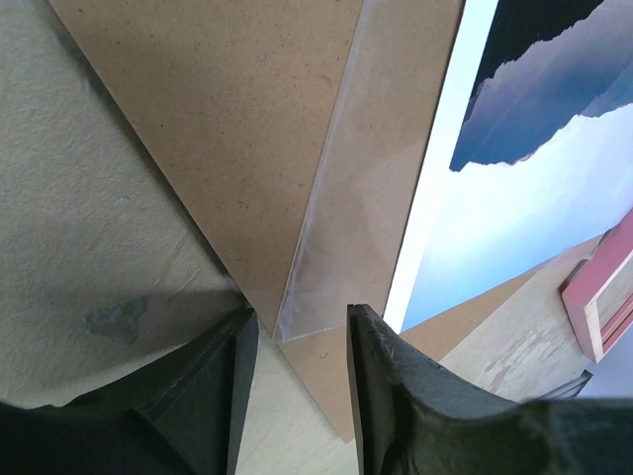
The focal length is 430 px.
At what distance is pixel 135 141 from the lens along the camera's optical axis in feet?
0.320

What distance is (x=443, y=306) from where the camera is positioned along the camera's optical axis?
0.234 m

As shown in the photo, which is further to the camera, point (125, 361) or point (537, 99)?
point (537, 99)

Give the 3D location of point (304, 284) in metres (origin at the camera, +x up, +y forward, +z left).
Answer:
(-0.017, 0.156, 0.005)

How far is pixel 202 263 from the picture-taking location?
12.6cm

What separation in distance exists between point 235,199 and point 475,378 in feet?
1.006

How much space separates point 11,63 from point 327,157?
8.0 cm

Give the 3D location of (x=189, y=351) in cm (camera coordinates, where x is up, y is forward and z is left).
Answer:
(-2.7, 10.0, 3.0)

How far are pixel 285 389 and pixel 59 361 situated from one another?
0.323 ft

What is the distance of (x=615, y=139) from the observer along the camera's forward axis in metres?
0.251

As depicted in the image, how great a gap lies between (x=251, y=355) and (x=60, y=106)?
0.308 feet

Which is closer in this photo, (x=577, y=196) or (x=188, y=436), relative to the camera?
(x=188, y=436)

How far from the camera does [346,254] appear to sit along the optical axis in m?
0.162

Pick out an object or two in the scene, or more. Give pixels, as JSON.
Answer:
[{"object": "clear sheet", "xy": [341, 228]}]

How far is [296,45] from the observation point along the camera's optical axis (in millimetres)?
107

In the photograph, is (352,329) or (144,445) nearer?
(144,445)

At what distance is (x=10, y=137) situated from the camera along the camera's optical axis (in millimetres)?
83

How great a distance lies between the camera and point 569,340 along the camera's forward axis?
1.616 ft
